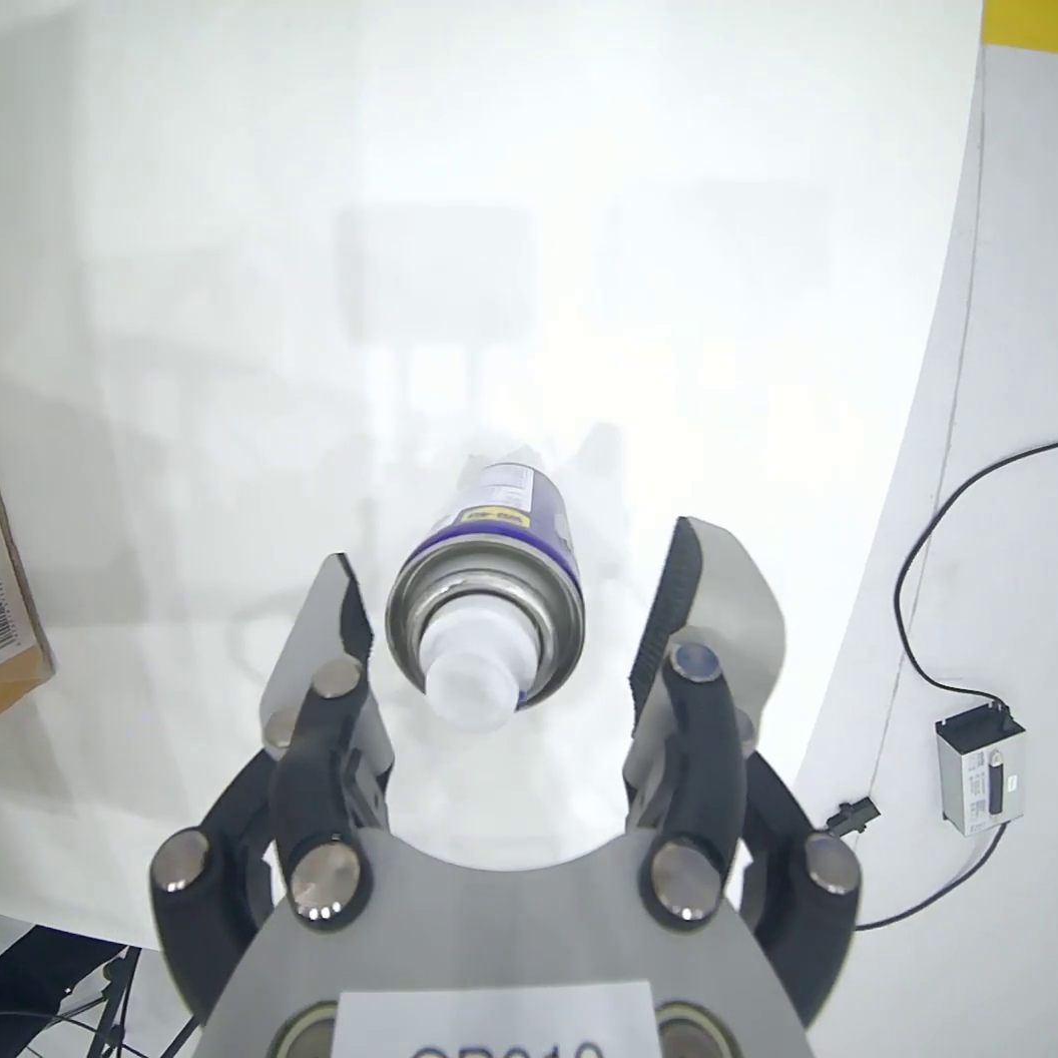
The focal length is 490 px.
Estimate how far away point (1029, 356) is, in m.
0.65
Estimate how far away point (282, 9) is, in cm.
13.8
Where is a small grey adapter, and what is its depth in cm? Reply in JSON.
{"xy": [980, 763], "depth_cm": 78.5}
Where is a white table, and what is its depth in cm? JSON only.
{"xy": [200, 250], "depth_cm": 16.2}
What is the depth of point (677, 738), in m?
0.08
